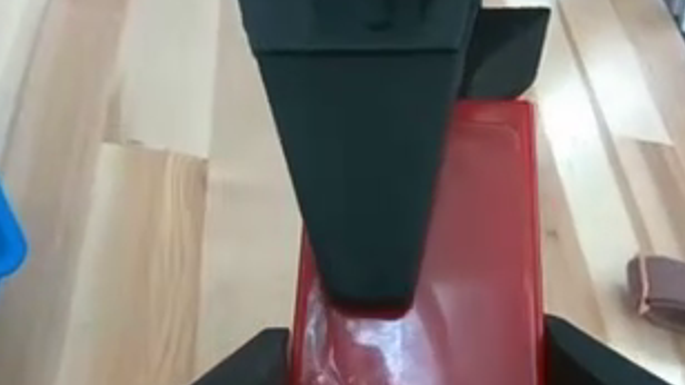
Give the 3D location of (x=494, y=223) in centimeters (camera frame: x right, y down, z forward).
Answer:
(2.2, 0.4, 10.2)

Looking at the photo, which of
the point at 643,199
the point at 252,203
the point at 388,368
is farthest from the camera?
the point at 643,199

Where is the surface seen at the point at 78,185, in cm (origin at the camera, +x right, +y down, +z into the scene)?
(-10.2, -0.2, 28.0)

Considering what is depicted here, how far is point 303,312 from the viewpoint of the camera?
0.099 m

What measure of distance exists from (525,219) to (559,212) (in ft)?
0.860

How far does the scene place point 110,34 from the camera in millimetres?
335

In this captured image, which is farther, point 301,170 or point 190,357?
point 190,357

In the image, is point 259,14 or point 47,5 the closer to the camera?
point 259,14

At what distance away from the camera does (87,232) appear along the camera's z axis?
0.877 ft

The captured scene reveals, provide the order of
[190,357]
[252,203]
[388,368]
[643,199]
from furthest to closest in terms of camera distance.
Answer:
[643,199]
[252,203]
[190,357]
[388,368]

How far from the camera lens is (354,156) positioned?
0.097 metres

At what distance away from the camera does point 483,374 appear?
93 mm

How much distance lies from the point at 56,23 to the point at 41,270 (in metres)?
0.131

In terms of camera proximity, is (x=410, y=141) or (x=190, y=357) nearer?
(x=410, y=141)

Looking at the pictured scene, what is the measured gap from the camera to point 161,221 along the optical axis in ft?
0.920

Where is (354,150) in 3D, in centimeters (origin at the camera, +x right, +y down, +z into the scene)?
(0.2, -0.6, 9.8)

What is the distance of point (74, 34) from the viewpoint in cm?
32.8

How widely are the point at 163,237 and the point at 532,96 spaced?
227mm

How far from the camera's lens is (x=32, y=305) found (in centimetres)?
24.3

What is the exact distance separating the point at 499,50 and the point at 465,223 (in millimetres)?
54

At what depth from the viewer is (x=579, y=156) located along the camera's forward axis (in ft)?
1.261

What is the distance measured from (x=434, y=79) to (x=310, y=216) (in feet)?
0.082

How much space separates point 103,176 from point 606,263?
230mm
